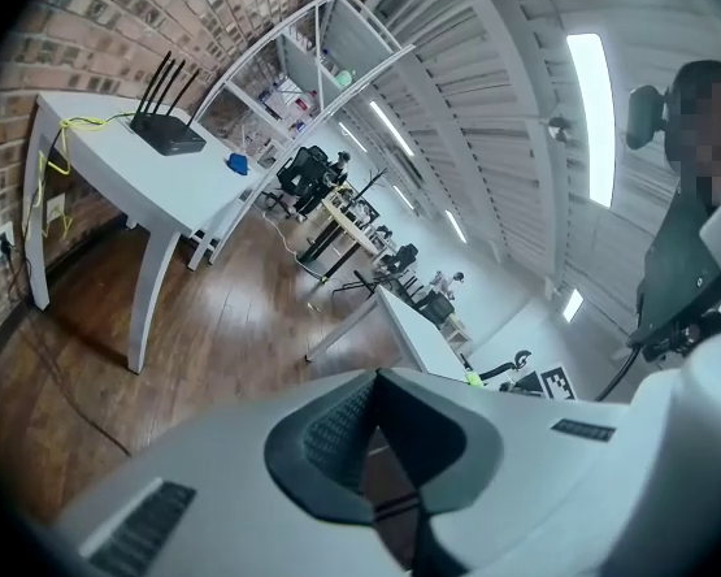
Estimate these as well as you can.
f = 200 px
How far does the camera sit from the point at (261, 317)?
136.8 cm
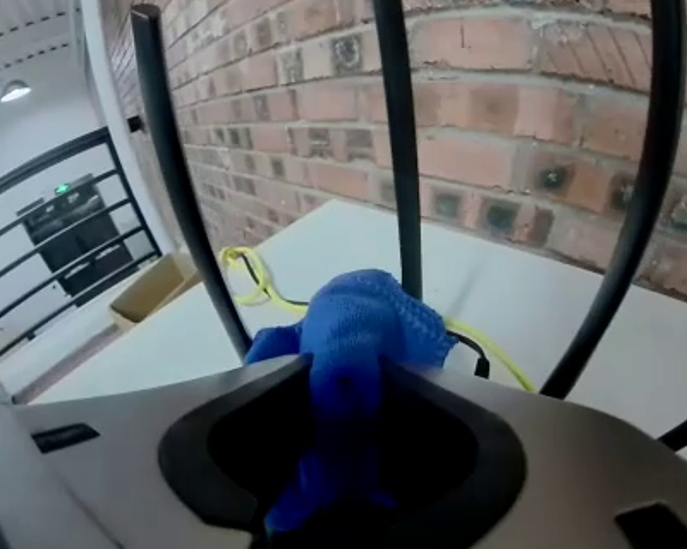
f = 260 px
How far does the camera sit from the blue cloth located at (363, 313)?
11.1 cm
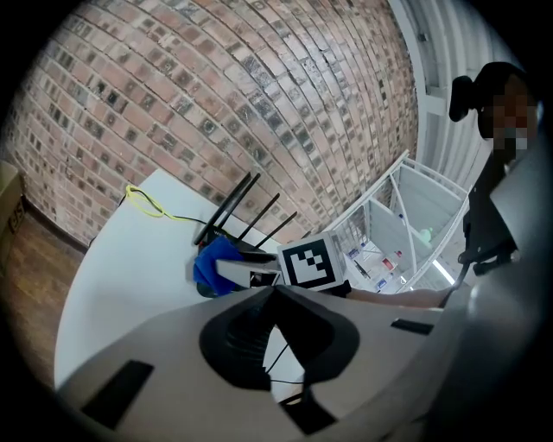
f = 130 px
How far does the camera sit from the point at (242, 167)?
47.9 cm
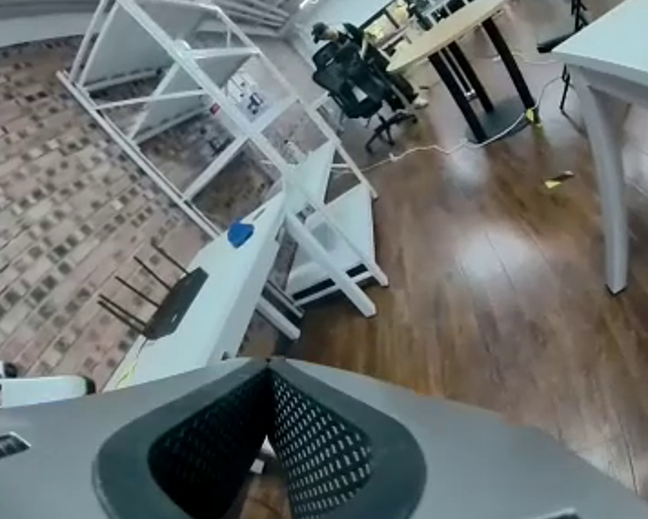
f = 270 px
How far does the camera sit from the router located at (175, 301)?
78.0 cm
